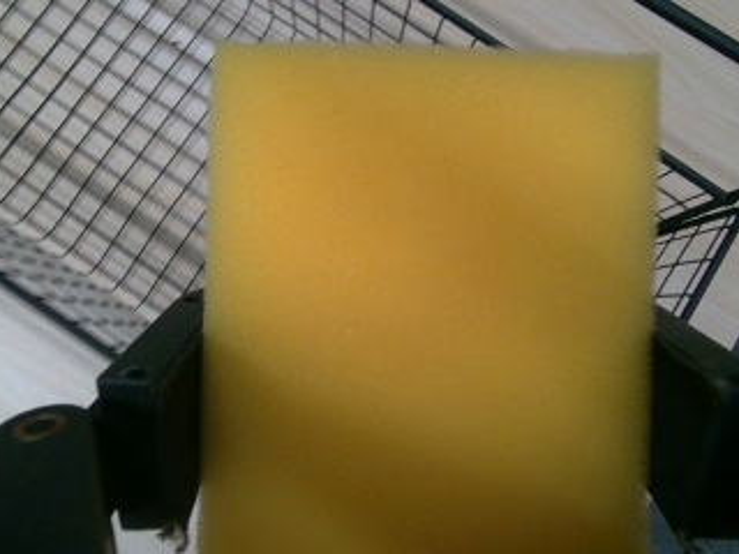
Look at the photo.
From the camera, how far is the sponge at 430,301 in centimeters?

7.2 cm

Report the point-to-point distance between the sponge at 430,301 and point 393,268. Give it in centimeters.

0.7 cm

Is point 393,268 or is point 93,275 the farther one from the camera?

Point 93,275

I need the actual distance from point 624,379 to point 278,116, not the on-screen one. Give it in centimeters.

6.3 cm

Depth reading at point 624,379 in centimeters?

7.4 cm

